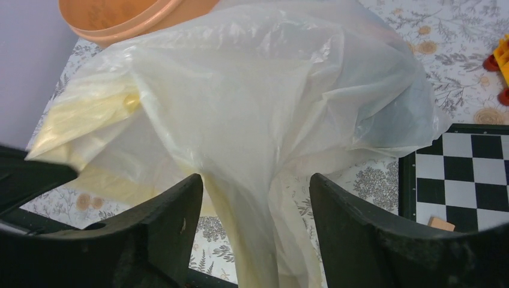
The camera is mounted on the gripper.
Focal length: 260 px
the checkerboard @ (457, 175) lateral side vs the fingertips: right
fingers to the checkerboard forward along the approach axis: 0.119 m
